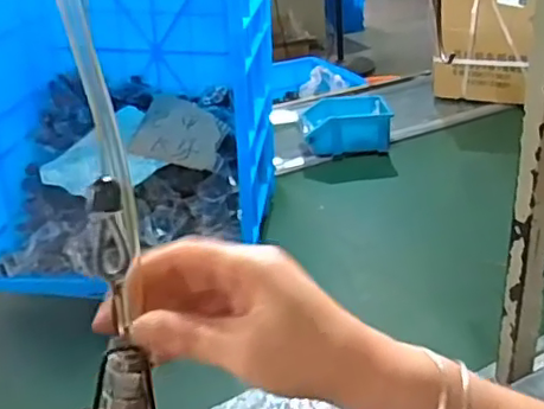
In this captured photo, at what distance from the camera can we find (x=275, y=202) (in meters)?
1.176

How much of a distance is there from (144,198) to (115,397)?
0.702 meters

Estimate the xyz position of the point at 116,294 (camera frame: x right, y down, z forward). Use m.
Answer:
(-0.068, 0.040, 0.314)

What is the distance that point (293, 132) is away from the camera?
140.3cm

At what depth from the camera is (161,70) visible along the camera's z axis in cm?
114.2

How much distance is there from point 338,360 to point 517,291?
42.1 centimetres

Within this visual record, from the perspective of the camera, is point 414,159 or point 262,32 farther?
point 414,159

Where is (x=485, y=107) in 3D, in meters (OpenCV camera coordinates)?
(0.489, -0.223, 1.461)

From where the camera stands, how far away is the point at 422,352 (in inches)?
13.16

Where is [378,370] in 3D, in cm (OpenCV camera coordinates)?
(5.3, 8.1, 32.3)

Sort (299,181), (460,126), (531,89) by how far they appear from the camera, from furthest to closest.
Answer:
(460,126) > (299,181) > (531,89)

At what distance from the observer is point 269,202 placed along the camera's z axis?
1.142 metres

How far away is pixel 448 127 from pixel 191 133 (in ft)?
2.100

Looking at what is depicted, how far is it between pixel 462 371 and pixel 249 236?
58.3 centimetres

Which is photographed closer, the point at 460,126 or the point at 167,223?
the point at 167,223

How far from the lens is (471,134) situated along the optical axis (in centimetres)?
135.3

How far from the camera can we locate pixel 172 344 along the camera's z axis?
12.72 inches

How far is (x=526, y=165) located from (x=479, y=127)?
804 millimetres

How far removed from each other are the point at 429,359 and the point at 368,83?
145.5 cm

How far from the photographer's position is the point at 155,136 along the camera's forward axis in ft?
3.365

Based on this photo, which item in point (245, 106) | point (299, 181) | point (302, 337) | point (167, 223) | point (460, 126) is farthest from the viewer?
point (460, 126)

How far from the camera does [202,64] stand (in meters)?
1.119

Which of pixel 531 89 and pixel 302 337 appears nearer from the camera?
pixel 302 337
